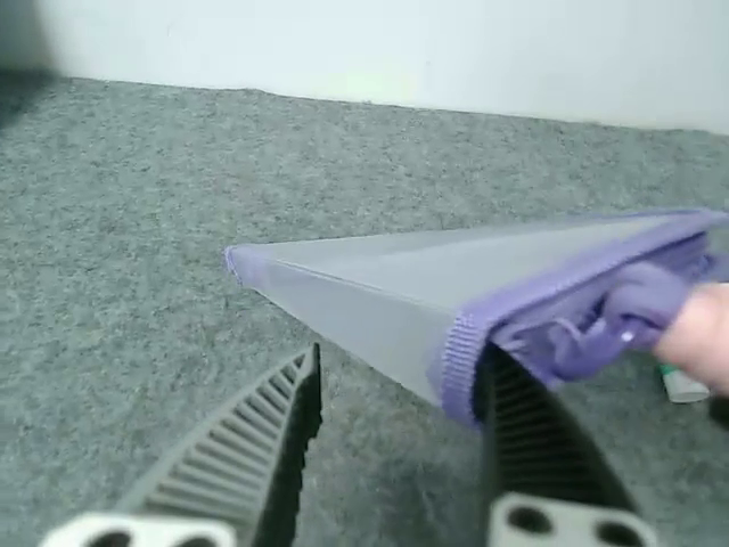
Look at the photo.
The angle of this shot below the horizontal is 48°.
